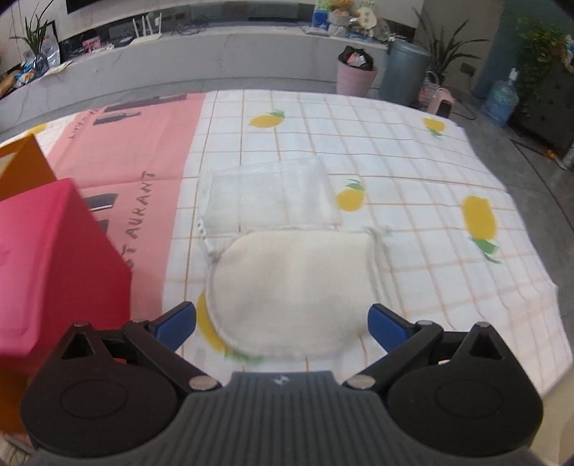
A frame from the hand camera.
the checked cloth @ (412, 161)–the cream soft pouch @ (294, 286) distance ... 27.0 centimeters
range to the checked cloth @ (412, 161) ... 35.4 centimeters
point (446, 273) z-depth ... 25.2 centimeters
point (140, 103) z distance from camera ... 39.5 centimeters
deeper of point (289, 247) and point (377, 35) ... point (377, 35)
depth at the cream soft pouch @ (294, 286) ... 23.3 centimeters
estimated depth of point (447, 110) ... 110.0 centimeters
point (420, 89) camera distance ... 128.3 centimeters
